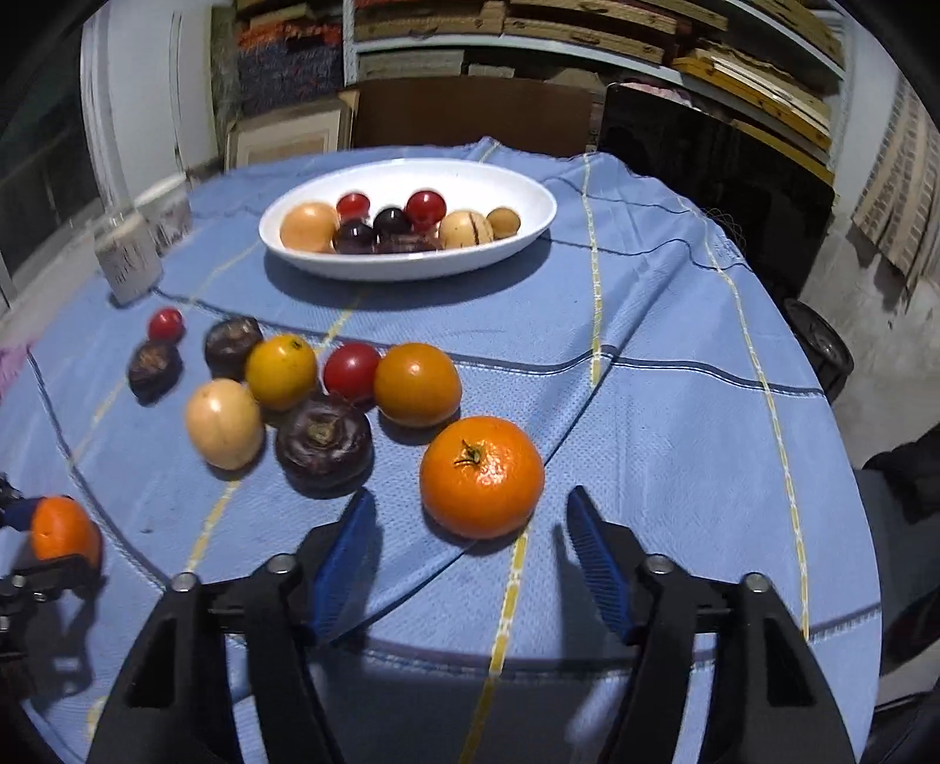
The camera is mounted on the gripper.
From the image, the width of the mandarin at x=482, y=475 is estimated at 4.4 centimeters.
